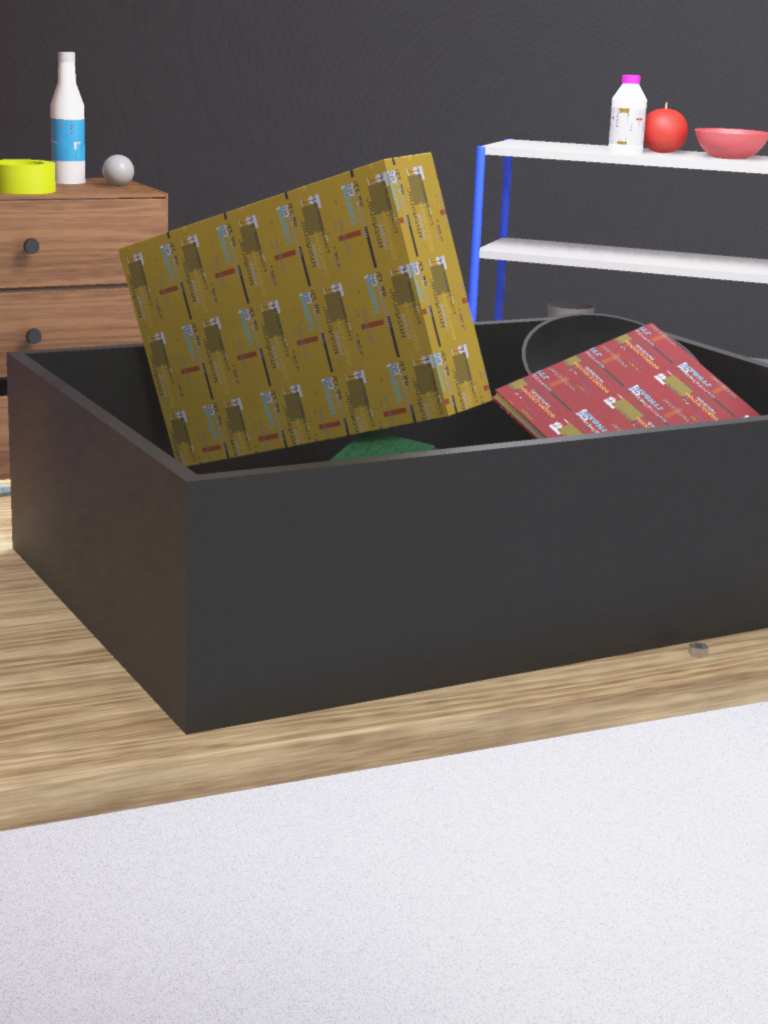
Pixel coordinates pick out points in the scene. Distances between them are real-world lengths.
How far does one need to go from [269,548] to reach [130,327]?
6.341 feet

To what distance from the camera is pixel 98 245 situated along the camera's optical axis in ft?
9.26

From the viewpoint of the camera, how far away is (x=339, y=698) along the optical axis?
3.567 ft

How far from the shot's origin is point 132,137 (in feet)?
16.63

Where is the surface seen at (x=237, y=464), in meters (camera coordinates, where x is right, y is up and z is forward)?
(-0.131, 0.042, 1.438)

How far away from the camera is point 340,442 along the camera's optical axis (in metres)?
1.48

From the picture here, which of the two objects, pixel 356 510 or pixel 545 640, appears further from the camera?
pixel 545 640

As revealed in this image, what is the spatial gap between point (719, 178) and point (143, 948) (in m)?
3.19

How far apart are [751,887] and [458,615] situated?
1236 millimetres

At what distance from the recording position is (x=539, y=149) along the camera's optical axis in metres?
2.73

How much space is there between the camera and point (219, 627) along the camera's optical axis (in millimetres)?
1027

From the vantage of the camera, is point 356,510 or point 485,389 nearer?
point 356,510

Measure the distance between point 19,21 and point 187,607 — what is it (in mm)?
4499

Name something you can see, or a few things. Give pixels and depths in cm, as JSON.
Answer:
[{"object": "nut", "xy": [698, 650], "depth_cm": 119.6}]

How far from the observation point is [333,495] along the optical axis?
1040 millimetres

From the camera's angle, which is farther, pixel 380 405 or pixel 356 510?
pixel 380 405

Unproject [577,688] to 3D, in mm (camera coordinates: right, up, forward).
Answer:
(136, -124, 1134)

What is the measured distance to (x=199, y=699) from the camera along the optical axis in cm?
103.5
